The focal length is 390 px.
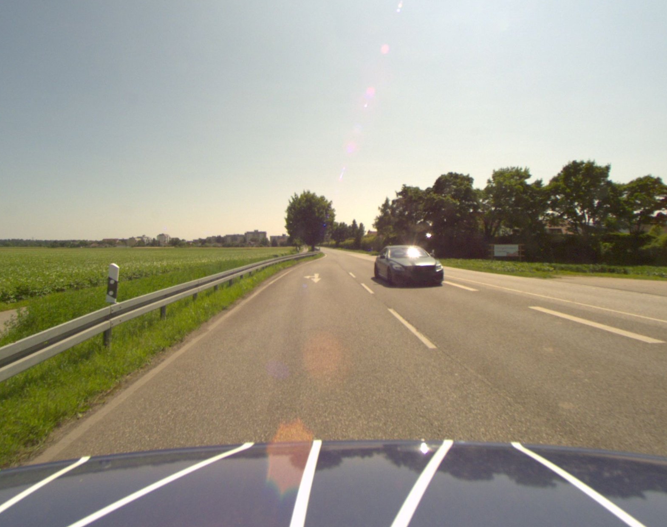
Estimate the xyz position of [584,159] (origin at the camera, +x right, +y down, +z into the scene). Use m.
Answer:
(35.88, -15.00, 56.31)

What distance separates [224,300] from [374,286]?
627 cm

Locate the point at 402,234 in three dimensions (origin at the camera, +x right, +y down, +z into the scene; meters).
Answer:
(10.77, -4.63, 61.11)

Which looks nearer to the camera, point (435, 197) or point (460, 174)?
point (435, 197)

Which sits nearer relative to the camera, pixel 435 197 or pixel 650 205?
pixel 435 197

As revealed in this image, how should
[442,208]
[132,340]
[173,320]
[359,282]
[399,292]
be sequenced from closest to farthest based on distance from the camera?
[132,340], [173,320], [399,292], [359,282], [442,208]

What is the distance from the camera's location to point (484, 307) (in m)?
9.74

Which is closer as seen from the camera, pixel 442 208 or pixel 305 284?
pixel 305 284

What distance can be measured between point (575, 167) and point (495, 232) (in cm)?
1448

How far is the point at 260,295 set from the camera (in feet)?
42.0

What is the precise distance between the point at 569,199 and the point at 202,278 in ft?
183

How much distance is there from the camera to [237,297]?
11.4 metres

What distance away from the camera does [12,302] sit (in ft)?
42.9

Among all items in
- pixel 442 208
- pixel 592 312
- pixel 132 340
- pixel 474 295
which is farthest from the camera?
pixel 442 208

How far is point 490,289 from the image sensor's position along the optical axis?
43.1 ft

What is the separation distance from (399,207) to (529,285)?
41254mm

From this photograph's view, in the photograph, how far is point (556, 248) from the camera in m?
58.7

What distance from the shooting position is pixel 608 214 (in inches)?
2052

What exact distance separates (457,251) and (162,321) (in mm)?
54822

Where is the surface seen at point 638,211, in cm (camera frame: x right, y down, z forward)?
(4462, -777, 5835)

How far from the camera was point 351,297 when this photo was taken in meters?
11.9

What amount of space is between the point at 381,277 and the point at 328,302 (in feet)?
17.4

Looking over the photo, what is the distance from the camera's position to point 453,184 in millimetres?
60577
